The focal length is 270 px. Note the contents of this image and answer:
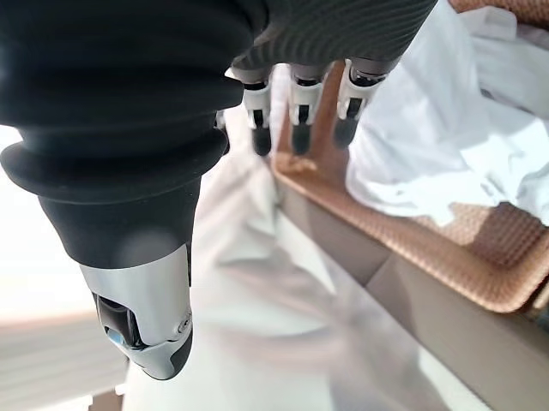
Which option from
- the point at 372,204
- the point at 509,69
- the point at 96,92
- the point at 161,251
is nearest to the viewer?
the point at 96,92

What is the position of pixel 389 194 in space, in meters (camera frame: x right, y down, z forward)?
(0.148, -0.028, 0.315)

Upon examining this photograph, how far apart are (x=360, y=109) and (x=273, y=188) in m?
0.30

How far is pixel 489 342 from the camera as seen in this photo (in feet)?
0.76

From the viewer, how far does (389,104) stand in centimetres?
26.7

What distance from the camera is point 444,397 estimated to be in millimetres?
222

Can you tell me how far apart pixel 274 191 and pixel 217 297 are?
200 mm

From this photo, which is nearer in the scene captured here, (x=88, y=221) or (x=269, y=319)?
(x=88, y=221)

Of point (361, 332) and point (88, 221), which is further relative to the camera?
point (361, 332)

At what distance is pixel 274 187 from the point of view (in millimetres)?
444

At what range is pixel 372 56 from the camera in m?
0.10

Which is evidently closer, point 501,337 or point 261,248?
point 501,337

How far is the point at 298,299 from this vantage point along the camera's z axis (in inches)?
11.56

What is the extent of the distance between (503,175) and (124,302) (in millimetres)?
307

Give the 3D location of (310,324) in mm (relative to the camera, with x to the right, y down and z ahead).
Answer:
(49, 104, 269)

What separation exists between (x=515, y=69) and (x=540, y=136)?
6.0 centimetres

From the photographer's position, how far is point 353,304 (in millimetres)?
288

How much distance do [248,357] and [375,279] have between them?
15.7cm

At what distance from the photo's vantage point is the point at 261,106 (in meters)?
0.14

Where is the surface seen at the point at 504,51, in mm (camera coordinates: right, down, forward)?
(206, -143, 226)

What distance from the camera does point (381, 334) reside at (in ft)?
0.86

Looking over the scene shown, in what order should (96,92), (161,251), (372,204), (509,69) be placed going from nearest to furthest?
(96,92) → (161,251) → (509,69) → (372,204)

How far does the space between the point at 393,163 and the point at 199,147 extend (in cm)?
27.8
